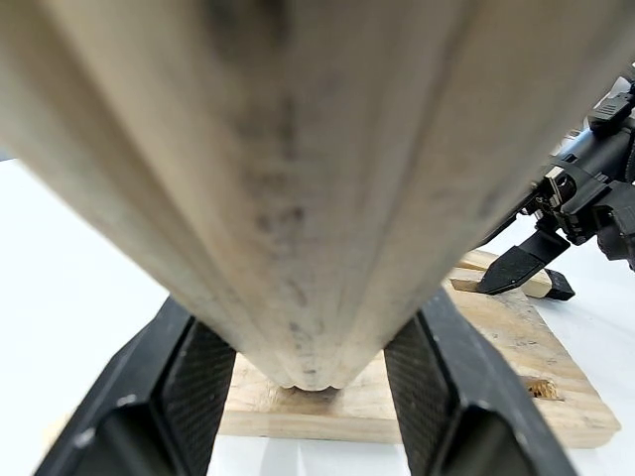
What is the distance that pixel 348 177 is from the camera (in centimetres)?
3.5

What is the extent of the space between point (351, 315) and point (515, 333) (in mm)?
175

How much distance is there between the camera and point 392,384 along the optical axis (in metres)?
0.076

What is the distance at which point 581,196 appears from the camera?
20.4 cm

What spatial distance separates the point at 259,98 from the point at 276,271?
0.088ft

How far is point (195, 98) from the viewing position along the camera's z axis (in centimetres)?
2.9

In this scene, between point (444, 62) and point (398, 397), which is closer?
point (444, 62)

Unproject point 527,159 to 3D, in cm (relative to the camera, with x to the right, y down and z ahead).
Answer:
(2.5, -1.1, 3.5)

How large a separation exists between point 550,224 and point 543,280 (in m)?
0.062

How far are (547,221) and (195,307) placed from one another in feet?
0.944

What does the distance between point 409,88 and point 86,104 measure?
0.031m

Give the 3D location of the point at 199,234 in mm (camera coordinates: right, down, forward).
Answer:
(-17, -3, 43)

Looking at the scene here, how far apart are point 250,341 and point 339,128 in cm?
5.5

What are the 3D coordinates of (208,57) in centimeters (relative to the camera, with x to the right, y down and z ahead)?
(-0.9, -1.7, 2.6)

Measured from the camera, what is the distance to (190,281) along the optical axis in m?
0.051

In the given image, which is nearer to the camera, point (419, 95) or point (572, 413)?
point (419, 95)

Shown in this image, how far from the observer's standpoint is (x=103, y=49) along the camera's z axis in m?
0.026

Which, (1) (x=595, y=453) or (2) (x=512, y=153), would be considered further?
(1) (x=595, y=453)

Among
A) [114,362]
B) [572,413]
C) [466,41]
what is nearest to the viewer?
[466,41]

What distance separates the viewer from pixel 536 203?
0.242 m

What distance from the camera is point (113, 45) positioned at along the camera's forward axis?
0.025 meters

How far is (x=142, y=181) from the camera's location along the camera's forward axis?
36mm

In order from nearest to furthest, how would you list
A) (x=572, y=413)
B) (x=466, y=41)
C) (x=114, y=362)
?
(x=466, y=41), (x=114, y=362), (x=572, y=413)
